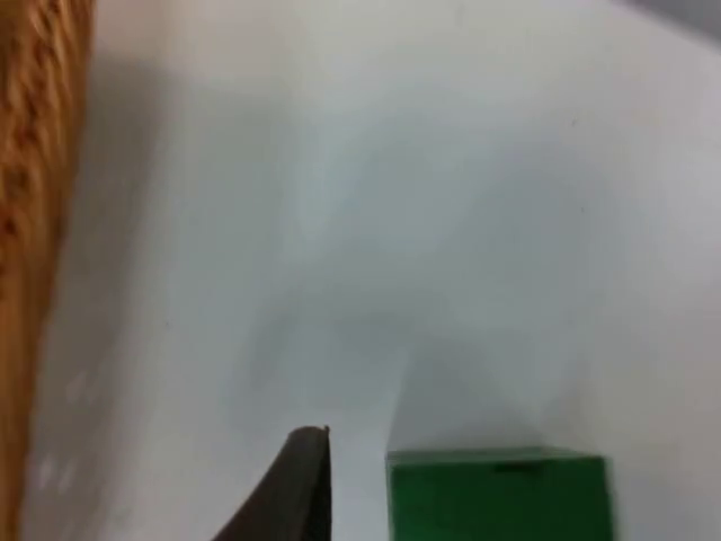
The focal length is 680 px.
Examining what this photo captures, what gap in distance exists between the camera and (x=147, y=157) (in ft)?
0.73

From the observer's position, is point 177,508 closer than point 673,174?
Yes

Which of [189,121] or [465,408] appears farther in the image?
[189,121]

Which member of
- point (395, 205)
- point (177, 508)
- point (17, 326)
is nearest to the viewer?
point (17, 326)

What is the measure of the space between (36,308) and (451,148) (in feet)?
0.43

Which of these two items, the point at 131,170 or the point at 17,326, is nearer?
the point at 17,326

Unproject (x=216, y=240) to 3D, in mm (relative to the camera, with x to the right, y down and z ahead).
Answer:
(-45, -16, 216)

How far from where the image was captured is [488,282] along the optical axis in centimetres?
21.1

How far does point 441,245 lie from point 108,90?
0.397 ft

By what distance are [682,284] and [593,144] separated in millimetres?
52

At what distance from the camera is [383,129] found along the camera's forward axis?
8.82 inches

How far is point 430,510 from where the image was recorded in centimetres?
14.9

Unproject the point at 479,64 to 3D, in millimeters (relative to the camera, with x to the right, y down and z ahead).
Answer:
(40, -75, 229)

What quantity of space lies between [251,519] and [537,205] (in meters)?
0.16

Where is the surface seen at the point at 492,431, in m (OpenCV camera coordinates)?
(0.039, 0.041, 0.201)

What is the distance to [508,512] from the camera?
14.8 cm

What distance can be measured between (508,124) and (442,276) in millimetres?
56

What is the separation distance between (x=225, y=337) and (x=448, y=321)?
6.8 centimetres

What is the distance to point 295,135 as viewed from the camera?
0.22 metres

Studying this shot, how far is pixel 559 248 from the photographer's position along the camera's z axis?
8.40 inches

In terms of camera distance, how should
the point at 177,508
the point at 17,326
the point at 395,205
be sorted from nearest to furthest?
the point at 17,326
the point at 177,508
the point at 395,205

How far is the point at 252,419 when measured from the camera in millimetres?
203

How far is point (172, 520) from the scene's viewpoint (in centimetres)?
19.7
